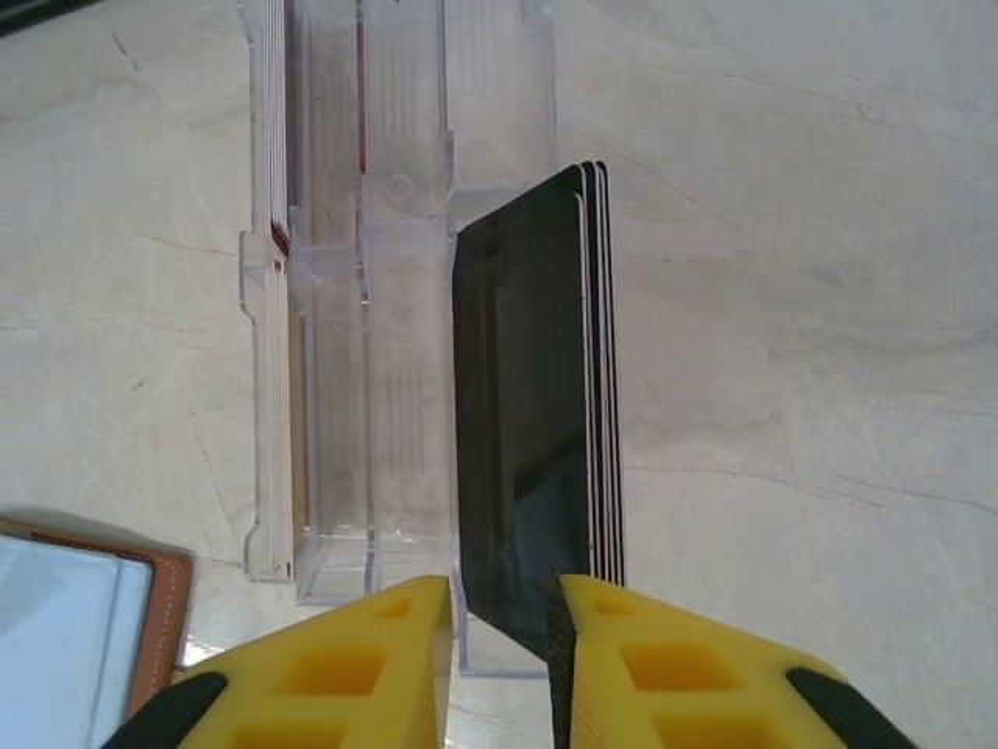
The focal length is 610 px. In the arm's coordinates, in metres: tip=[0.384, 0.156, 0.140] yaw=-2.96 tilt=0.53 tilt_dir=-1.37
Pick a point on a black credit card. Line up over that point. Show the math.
Black credit card: pixel (523, 422)
Going straight down, the gripper lands at: (502, 564)
Offset right in the picture: about 0.004 m
Offset up in the picture: about 0.029 m
Picture right, in the arm's axes = (cos(yaw), sin(yaw)) = (cos(-2.96), sin(-2.96)) = (-0.984, -0.181)
Picture up, in the arm's axes = (-sin(yaw), cos(yaw)) = (0.181, -0.984)
Move = offset right * picture right + offset up * picture up = 0.004 * (-0.984, -0.181) + 0.029 * (0.181, -0.984) = (0.001, -0.029) m
Goal = tip + move = (0.384, 0.156) + (0.001, -0.029) = (0.385, 0.127) m
Length of the move = sqrt(0.001^2 + (-0.029)^2) = 0.029 m
Lined up before the move (within 0.02 m)? 0.029 >= 0.02, so no
